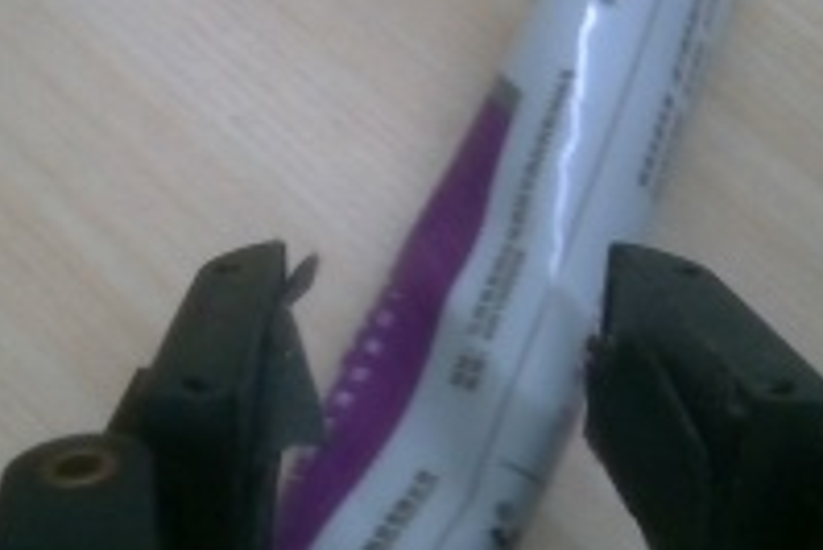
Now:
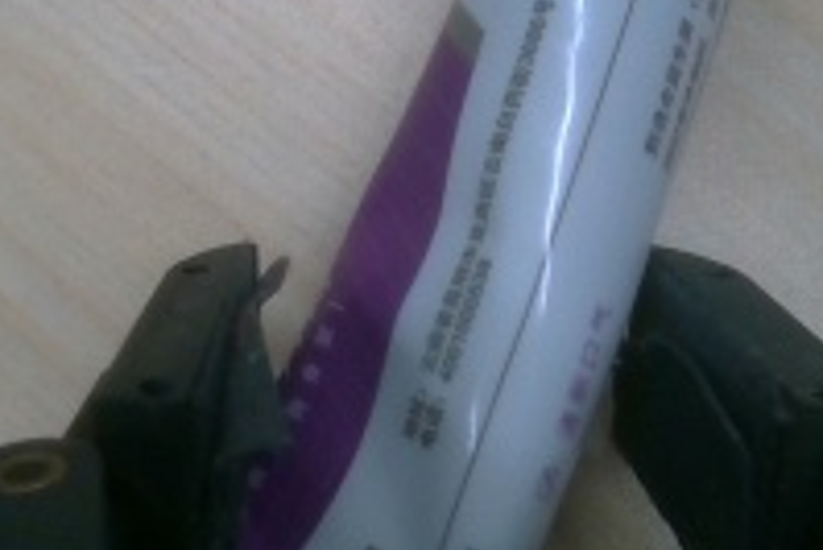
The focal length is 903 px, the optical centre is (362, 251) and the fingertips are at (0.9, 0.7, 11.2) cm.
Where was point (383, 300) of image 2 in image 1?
[436, 287]
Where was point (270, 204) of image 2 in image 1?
[337, 227]
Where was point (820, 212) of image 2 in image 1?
[768, 262]
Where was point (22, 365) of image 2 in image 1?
[121, 343]
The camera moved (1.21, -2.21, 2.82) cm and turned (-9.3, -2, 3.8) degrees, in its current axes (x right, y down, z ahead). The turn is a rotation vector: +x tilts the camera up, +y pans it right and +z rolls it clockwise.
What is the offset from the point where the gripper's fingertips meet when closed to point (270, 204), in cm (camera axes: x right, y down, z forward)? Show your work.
Match in image 1: (337, 227)
Lens distortion: small
Corrected for the turn = (337, 227) rotated by (9.3, 2, -3.8) degrees = (362, 79)
Disparity in y = 79 - 204 = -125 px
Pixels from centre = 79 - 251 = -172 px
Depth = (focal length · move down - pixels from centre · move ahead) / disparity = (903 · (-2.21) - (-172) · 2.82) / (-125) = (-1995.63 - (-485.04)) / (-125) = -1510.59 / (-125) = 12.1 cm
Right of the camera = (x - centre x) · depth / focal length = (270 - 362) · 12.1 / 903 = -1.2 cm
Down from the camera = (y - centre y) · depth / focal length = (204 - 251) · 12.1 / 903 = -0.6 cm
Offset = (right, down, depth) - fingertips = (-1.2, -0.6, 12.1) - (0.9, 0.7, 11.2) = (-2.1, -1.3, 0.9) cm
If I closed now, would that point be between the fingertips? maybe
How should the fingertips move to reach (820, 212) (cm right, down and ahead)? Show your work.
Match in image 1: (768, 262)
Lens distortion: small
Corrected for the turn = (768, 262) rotated by (9.3, 2, -3.8) degrees = (807, 84)
Disparity in y = 84 - 212 = -128 px
Pixels from centre = 84 - 251 = -167 px
Depth = (focal length · move down - pixels from centre · move ahead) / disparity = (903 · (-2.21) - (-167) · 2.82) / (-128) = (-1995.63 - (-470.94)) / (-128) = -1524.69 / (-128) = 11.9 cm
Right of the camera = (x - centre x) · depth / focal length = (820 - 362) · 11.9 / 903 = 6.0 cm
Down from the camera = (y - centre y) · depth / focal length = (212 - 251) · 11.9 / 903 = -0.5 cm
Offset = (right, down, depth) - fingertips = (6.0, -0.5, 11.9) - (0.9, 0.7, 11.2) = (5.1, -1.2, 0.7) cm
If I closed now, would that point be between the fingertips? no
